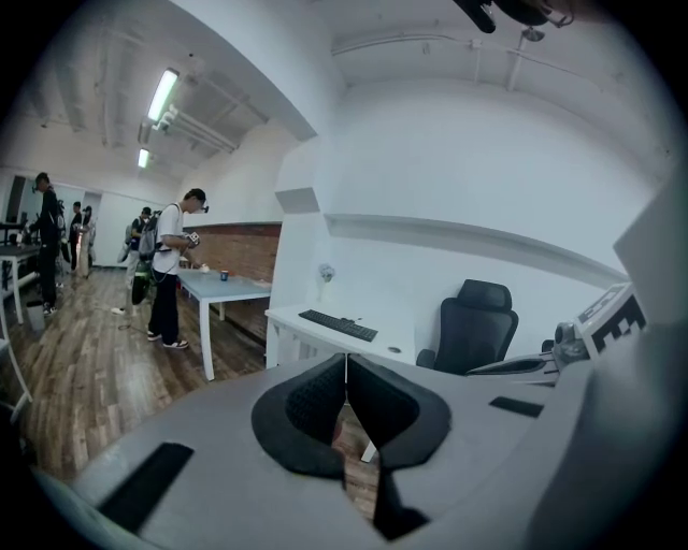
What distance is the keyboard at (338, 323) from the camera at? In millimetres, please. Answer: 860 millimetres.
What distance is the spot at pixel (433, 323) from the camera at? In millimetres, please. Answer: 1066 millimetres.
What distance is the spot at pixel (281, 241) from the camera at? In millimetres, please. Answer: 1397 millimetres.
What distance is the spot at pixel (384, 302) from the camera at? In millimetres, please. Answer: 1214 millimetres.
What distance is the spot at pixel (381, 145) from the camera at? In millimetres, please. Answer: 1101 millimetres.
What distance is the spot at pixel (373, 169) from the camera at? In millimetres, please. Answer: 1120 millimetres.
